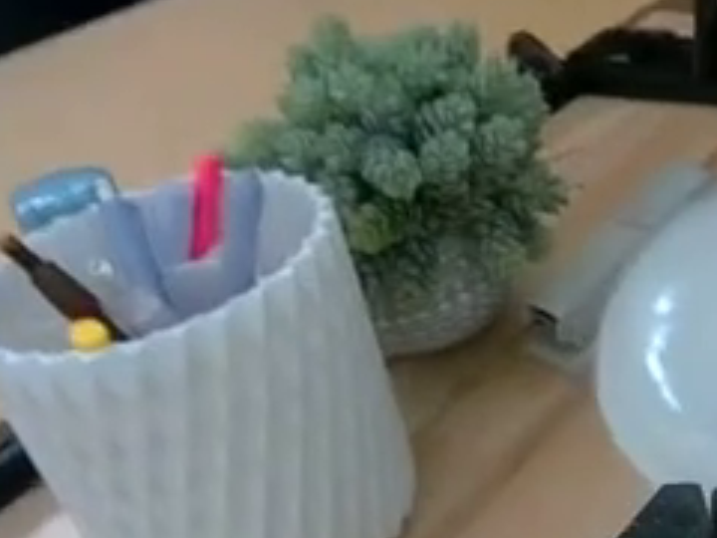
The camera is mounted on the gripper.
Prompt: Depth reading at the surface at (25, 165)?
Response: 34.1 in

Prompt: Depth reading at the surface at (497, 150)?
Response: 14.9 in

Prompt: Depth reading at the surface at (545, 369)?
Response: 16.7 in

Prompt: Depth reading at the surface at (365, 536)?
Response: 13.3 in

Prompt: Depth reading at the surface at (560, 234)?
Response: 20.7 in

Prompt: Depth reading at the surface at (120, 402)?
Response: 11.3 in

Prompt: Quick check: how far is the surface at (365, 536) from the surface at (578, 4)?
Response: 26.8 in

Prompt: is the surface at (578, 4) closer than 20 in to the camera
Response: no

